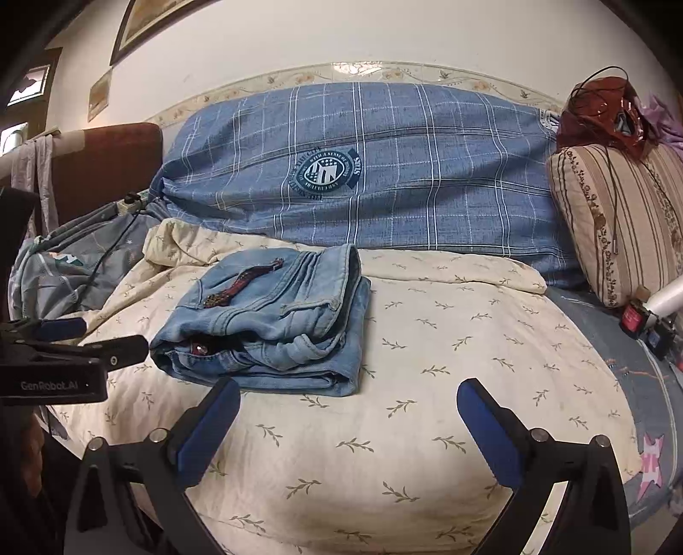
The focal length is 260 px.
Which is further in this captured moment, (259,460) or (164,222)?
(164,222)

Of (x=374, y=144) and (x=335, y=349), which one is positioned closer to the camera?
(x=335, y=349)

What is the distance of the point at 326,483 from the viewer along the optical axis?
14.7cm

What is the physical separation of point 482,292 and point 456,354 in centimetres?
14.1

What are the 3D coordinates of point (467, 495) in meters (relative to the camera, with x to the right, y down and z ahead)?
(0.085, 0.137, 0.129)

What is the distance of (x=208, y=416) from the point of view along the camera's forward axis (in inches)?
3.02

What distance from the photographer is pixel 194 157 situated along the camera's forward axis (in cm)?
53.9

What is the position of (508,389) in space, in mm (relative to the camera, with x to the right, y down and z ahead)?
(151, 84, 197)

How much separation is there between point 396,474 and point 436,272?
32.3cm

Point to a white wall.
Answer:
[299,39]

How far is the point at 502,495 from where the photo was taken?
0.393ft

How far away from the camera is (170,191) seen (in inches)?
20.72

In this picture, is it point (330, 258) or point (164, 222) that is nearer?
point (330, 258)

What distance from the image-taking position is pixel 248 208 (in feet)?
1.757

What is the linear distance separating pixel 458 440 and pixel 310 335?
147 millimetres

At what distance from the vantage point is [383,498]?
0.449 ft

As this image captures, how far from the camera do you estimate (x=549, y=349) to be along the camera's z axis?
235mm

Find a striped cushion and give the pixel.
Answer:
(618, 222)

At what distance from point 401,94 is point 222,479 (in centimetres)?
73.6
